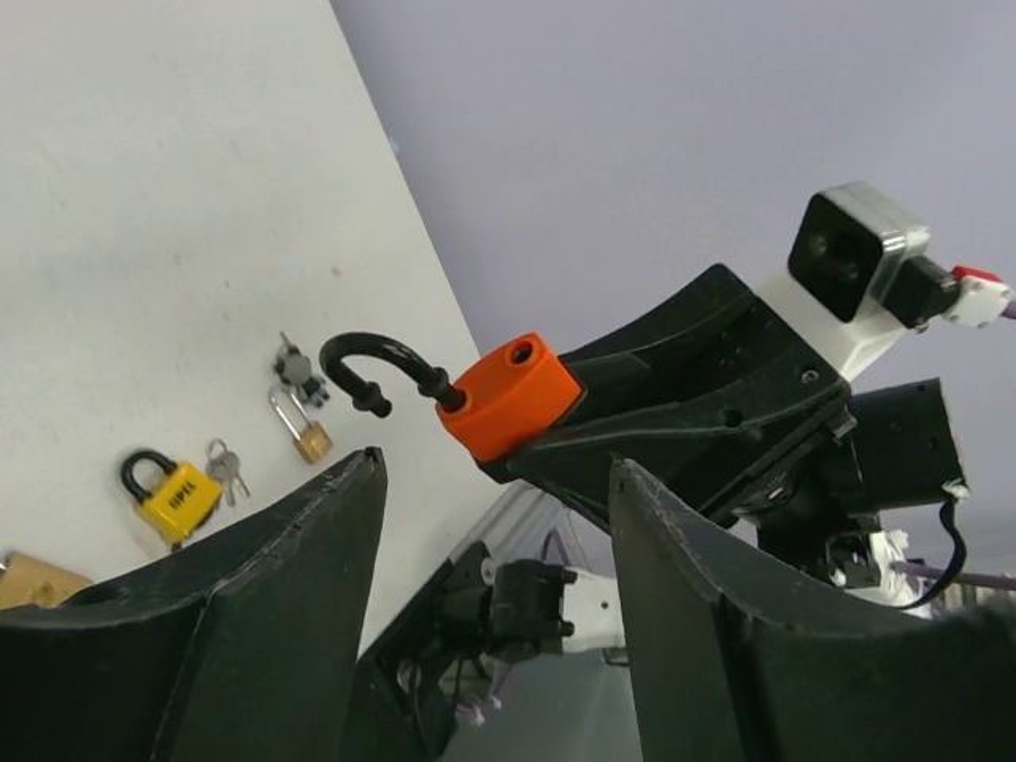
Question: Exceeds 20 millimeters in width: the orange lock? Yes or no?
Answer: Yes.

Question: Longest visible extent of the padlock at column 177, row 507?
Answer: Approximately 68 millimeters.

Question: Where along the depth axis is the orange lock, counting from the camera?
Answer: Approximately 212 millimeters.

